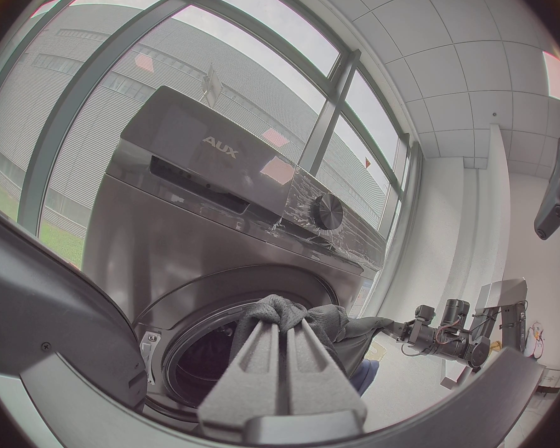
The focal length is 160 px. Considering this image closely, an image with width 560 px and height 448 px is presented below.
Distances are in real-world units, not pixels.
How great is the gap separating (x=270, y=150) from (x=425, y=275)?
2489 millimetres

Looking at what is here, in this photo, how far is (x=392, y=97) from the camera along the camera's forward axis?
148.3cm

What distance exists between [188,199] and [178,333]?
189 mm

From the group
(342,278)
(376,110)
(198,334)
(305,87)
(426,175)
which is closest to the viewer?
(198,334)

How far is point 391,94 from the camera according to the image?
1.457m

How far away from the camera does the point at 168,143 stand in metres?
0.138

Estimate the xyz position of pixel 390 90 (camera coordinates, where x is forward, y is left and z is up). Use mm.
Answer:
(1398, -1341, 1624)

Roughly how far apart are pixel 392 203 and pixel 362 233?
6.835ft

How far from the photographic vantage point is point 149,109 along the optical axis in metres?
0.121

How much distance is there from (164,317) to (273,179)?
0.781 ft

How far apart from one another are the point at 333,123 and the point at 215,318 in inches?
53.88

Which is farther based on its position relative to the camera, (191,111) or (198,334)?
(198,334)

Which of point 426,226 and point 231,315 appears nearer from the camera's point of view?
point 231,315

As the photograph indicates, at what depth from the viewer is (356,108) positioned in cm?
135.4

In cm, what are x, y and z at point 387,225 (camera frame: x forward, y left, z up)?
(187.7, -138.4, -2.1)

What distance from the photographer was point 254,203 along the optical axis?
0.641ft

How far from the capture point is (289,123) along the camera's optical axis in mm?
1084

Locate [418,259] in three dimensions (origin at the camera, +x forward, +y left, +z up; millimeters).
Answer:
(1759, -1841, -470)

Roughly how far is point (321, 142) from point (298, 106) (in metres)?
0.366

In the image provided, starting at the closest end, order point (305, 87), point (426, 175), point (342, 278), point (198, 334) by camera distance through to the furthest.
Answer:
point (198, 334) → point (342, 278) → point (305, 87) → point (426, 175)

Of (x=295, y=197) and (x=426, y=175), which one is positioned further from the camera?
(x=426, y=175)

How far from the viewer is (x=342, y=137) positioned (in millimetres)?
1336

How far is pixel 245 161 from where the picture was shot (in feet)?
0.613
